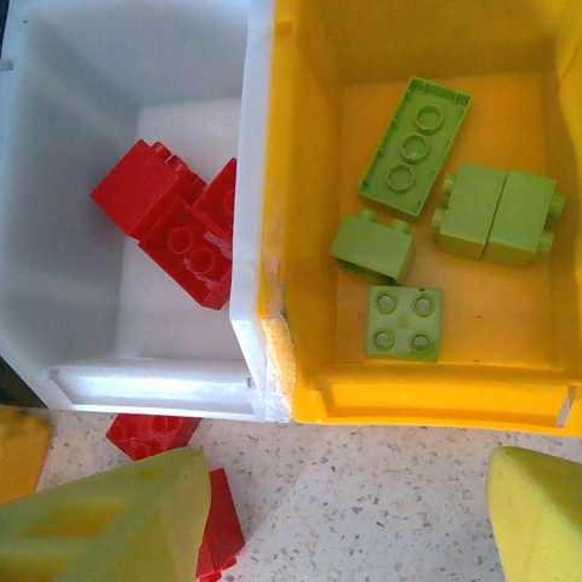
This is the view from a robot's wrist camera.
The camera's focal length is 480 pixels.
Looking from the gripper camera, is the lime green lego seen at column 377, row 251 or the yellow bin seen at column 545, row 338 the one farther from the fingertips?
yellow bin
Should the green brick seen at column 415, row 146 go down or up in the frame in order to reach the white bin seen at column 93, row 326?
down
left or right: which way does the green brick seen at column 415, row 146 go to reach the white bin seen at column 93, row 326?
left
